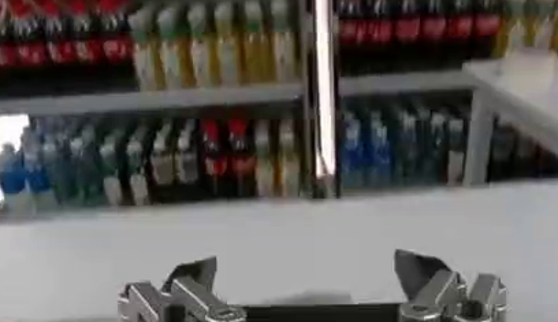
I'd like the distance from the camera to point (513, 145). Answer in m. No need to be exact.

That's 1.18 m.

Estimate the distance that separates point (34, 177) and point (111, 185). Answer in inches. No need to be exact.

approx 9 in

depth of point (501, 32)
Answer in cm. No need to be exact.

About 101 cm from the camera.

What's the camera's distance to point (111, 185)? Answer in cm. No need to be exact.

I'd estimate 124 cm.

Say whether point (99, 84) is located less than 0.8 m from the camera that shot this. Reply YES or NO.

NO.

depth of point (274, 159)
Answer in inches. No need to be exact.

Roughly 48 in.

